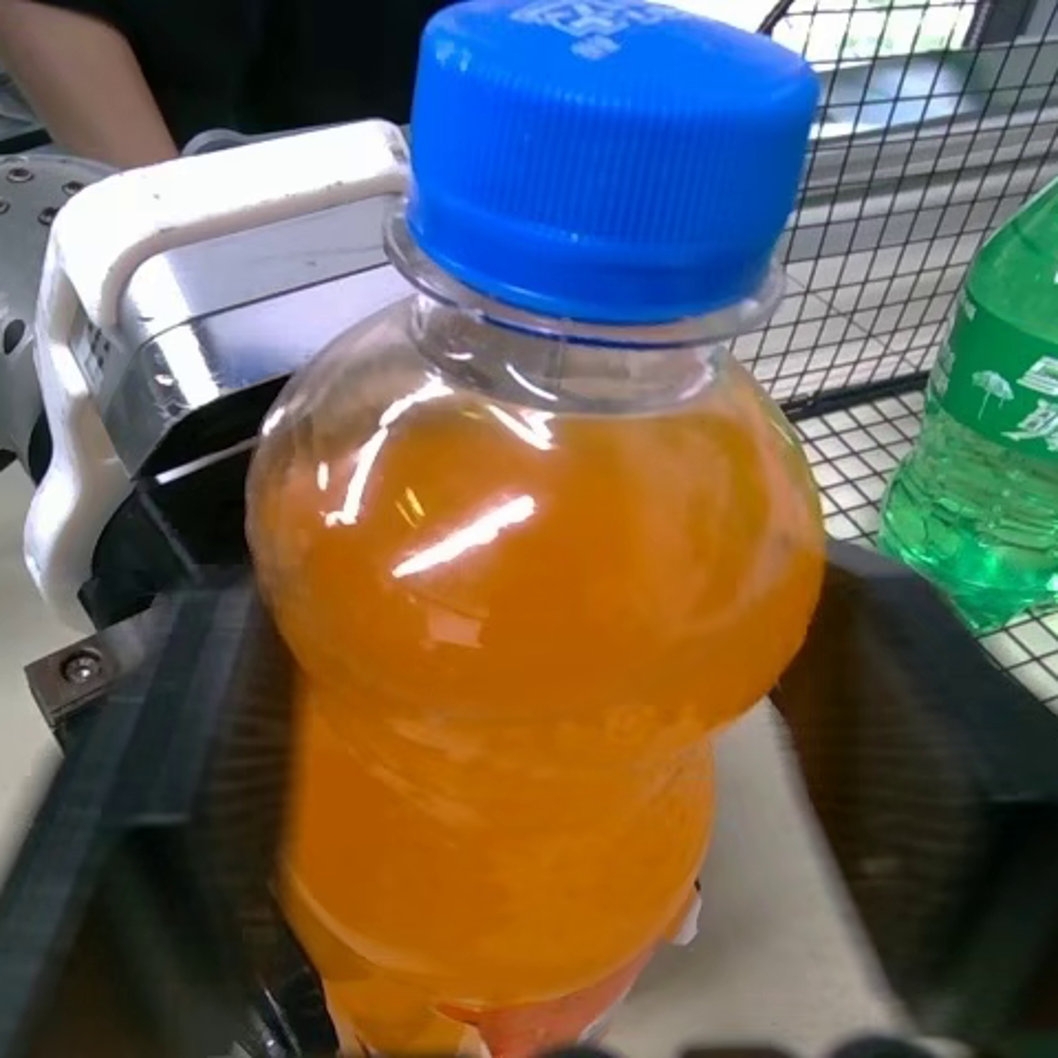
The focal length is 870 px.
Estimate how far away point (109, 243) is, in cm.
9.7
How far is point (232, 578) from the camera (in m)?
0.08
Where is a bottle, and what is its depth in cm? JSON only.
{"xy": [538, 538], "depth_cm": 6.8}
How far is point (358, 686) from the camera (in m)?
0.07
